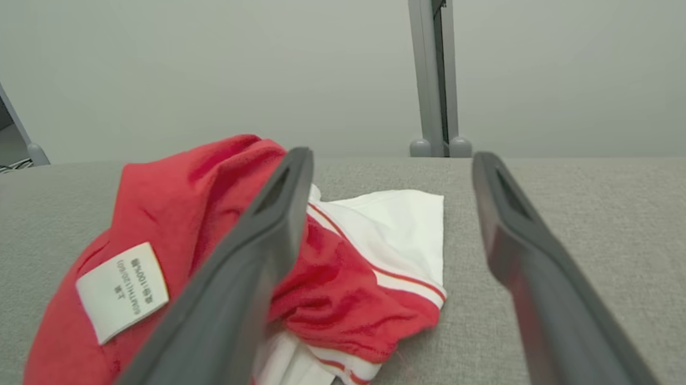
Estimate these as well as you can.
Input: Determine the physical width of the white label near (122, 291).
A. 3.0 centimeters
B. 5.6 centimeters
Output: A
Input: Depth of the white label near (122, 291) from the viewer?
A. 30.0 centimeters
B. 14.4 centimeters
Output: B
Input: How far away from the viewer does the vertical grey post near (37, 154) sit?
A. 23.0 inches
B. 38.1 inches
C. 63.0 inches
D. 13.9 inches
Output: B
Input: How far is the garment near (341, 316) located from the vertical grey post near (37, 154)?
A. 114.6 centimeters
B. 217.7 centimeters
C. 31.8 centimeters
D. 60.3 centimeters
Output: A
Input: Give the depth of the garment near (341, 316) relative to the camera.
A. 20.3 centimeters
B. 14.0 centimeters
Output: A
